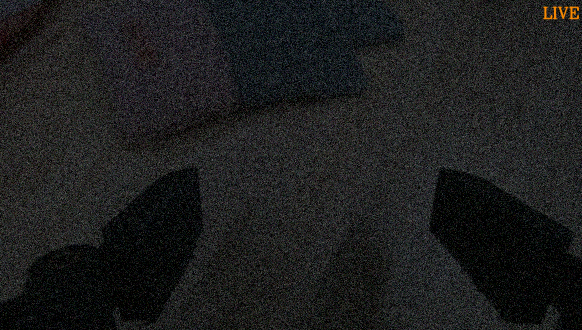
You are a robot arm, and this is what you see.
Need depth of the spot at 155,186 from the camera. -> 80 mm
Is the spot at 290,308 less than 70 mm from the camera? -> no
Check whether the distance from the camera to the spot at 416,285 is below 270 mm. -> yes
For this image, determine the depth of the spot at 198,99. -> 132 mm
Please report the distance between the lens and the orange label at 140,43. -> 135 mm
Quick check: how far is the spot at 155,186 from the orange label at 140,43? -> 88 mm
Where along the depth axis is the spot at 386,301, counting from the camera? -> 112 mm
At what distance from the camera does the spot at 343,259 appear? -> 118 mm
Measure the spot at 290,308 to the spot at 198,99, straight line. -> 94 mm
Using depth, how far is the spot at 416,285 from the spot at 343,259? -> 30 mm
